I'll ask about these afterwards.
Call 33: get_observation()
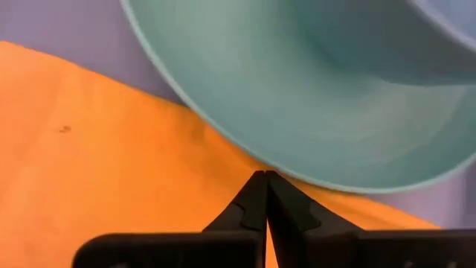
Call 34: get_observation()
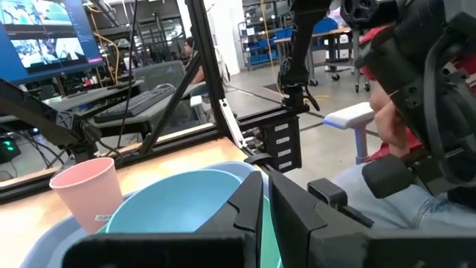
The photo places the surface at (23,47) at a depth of 104.0 centimeters.
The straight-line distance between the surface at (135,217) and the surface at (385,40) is 32.1 centimeters.
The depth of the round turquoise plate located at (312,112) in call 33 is 14.2 centimeters.
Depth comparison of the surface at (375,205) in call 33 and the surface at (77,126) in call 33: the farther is the surface at (375,205) in call 33.
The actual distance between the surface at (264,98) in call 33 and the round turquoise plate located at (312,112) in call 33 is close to 3.1 centimeters.
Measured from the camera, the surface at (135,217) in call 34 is 28.8 centimeters away.
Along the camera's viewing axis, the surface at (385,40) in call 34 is 20.9 centimeters out.
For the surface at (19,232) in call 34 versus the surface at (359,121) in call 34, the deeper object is the surface at (359,121) in call 34.
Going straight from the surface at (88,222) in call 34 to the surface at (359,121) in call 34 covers 72.4 centimeters.
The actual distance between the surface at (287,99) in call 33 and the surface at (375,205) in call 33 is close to 8.6 centimeters.
